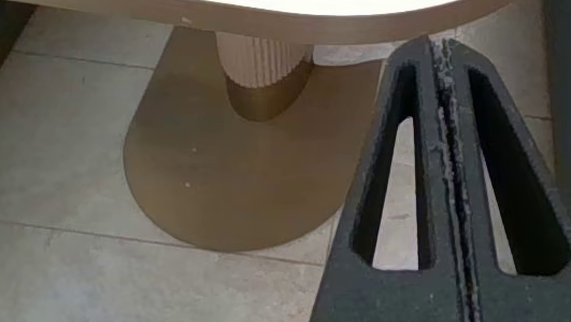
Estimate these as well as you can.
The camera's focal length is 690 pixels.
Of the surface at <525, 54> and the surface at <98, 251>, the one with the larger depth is the surface at <525, 54>.
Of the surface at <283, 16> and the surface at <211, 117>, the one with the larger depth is the surface at <211, 117>.
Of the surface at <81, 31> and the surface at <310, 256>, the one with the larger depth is the surface at <81, 31>.
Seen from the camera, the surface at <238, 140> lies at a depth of 1180 mm.
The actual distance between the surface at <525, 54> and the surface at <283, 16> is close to 1060 mm.
